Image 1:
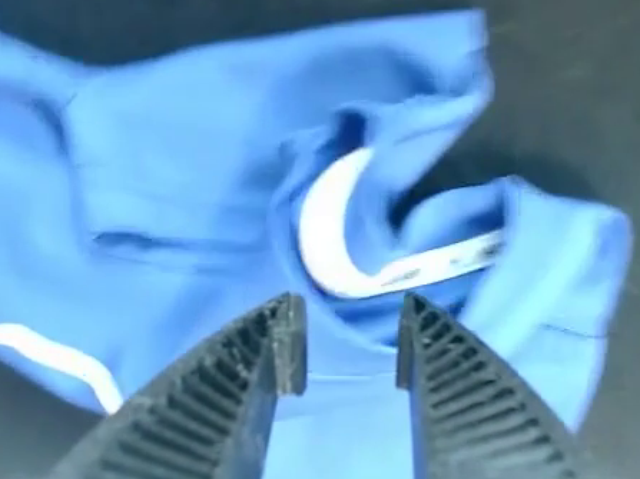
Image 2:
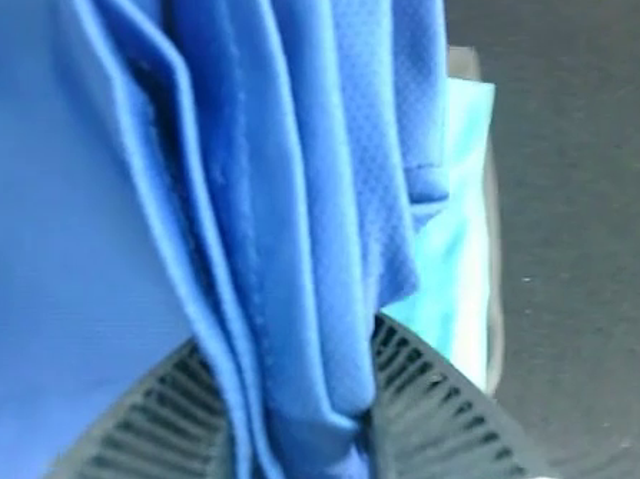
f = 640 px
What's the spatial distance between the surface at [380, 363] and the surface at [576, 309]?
I'd say 8.7 inches.

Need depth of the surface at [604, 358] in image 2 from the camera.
It's roughly 11.7 inches from the lens.

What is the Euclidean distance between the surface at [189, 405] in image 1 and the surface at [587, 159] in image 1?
I'd say 6.8 inches.

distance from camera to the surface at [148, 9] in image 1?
8.5 inches from the camera.

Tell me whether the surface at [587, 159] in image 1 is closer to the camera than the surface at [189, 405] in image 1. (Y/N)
N.

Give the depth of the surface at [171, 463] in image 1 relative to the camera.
Roughly 3.5 inches.

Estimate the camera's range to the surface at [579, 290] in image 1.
Estimated at 8.4 inches.

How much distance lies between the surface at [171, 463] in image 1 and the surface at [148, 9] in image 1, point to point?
6.7 inches or so.

